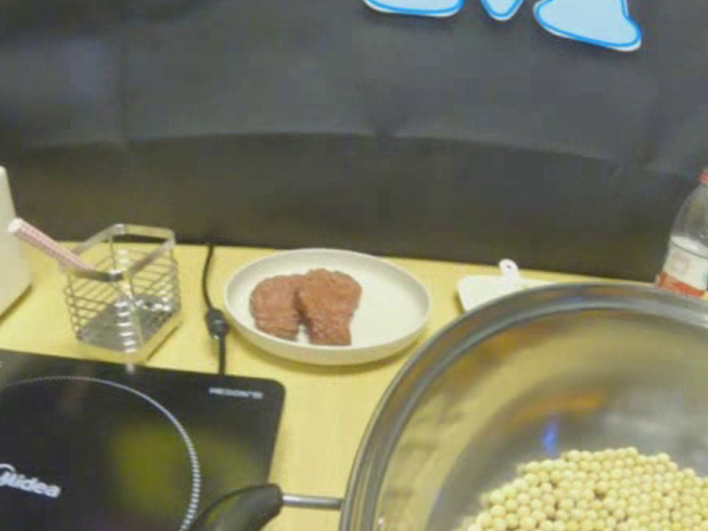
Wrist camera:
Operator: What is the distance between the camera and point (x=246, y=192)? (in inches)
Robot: 25.2
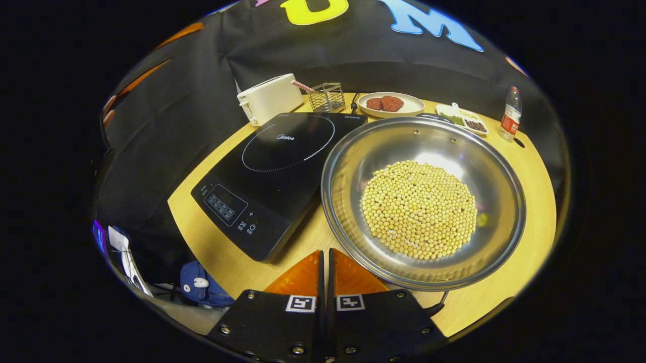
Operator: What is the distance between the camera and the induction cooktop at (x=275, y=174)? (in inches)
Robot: 9.3
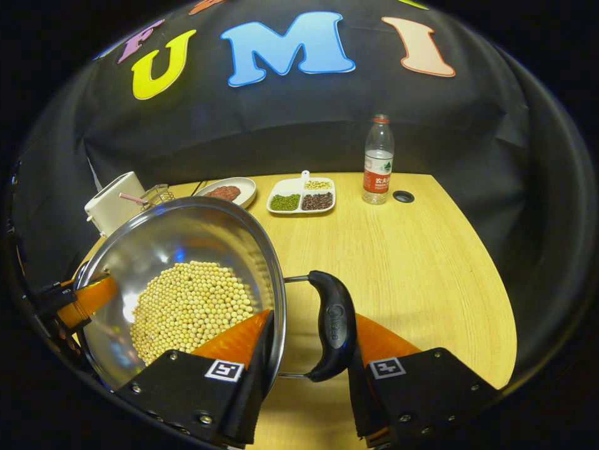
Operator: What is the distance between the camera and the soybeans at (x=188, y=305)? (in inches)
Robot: 6.8
